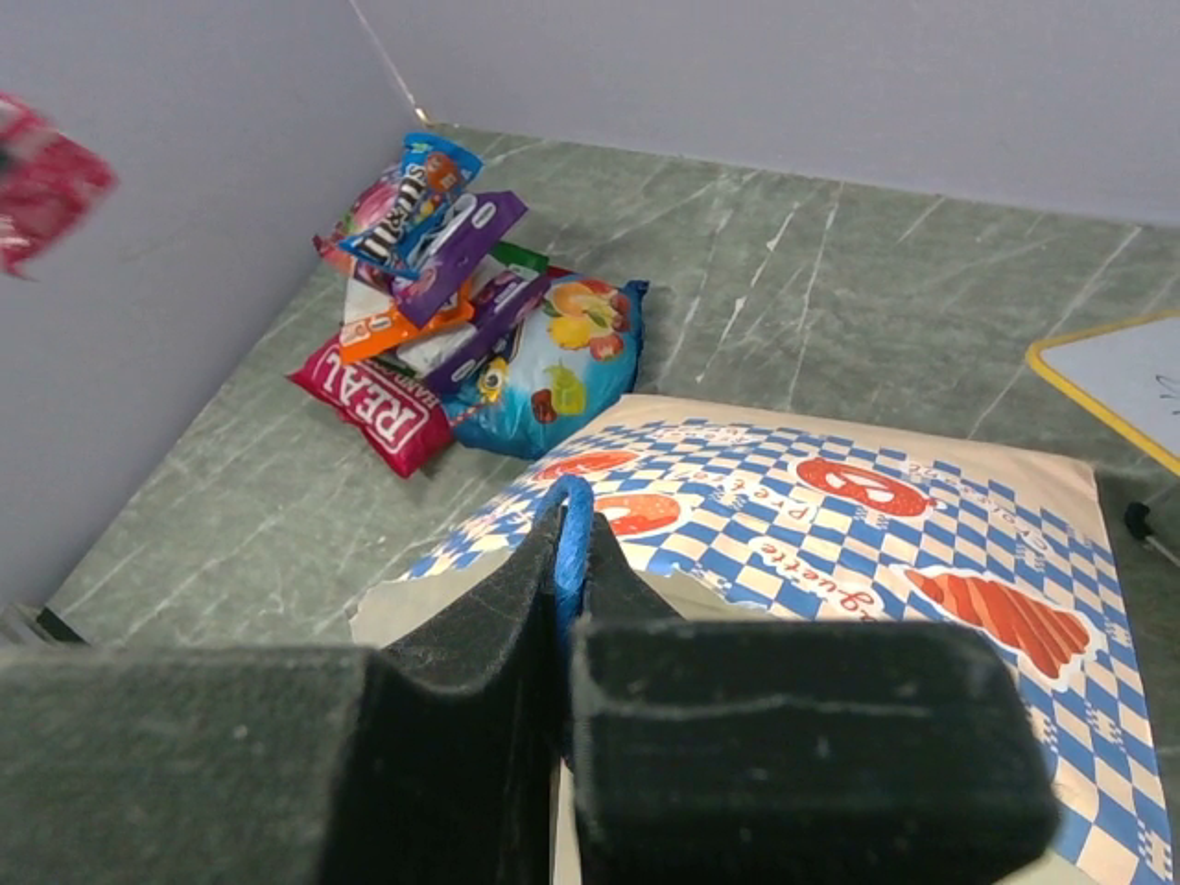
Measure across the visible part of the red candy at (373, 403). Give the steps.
Actual size: about 5.9 cm
Edges: (356, 424), (400, 374)
Size in the image = sqrt((400 - 356)^2 + (424 - 374)^2) = 67 px
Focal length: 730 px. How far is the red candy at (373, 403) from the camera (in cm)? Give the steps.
Distance = focal length * actual size / size in the image = 730 * 5.9 / 67 = 64.3 cm
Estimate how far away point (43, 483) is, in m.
0.701
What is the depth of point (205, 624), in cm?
64.0
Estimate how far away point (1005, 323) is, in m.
0.565
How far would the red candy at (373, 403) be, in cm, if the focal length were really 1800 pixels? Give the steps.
Distance = focal length * actual size / size in the image = 1800 * 5.9 / 67 = 158.5 cm
